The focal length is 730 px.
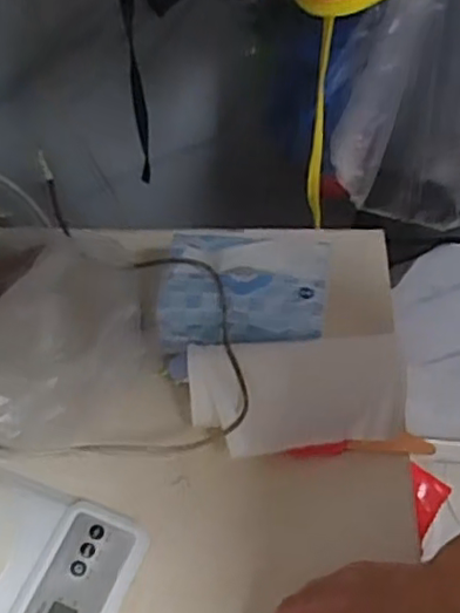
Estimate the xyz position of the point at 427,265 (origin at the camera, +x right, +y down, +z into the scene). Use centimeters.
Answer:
(27.1, -5.3, 100.2)

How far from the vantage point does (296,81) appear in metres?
0.648

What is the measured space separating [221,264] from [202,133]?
26.9 centimetres

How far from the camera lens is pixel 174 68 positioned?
2.462ft

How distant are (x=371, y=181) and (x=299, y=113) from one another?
0.307ft

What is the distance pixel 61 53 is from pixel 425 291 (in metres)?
0.587

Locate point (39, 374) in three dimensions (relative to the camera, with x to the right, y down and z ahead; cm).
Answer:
(-14.1, 5.2, 54.3)

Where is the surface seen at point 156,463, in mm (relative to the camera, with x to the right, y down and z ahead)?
(-59, 129, 588)

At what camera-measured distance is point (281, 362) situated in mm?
579

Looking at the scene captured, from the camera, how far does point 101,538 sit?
54.3 cm

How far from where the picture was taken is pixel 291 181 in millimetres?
914

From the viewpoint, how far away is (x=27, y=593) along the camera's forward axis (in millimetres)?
517

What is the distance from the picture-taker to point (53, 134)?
864mm

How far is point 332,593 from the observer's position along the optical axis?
18.10 inches

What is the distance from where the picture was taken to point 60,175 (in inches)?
35.86
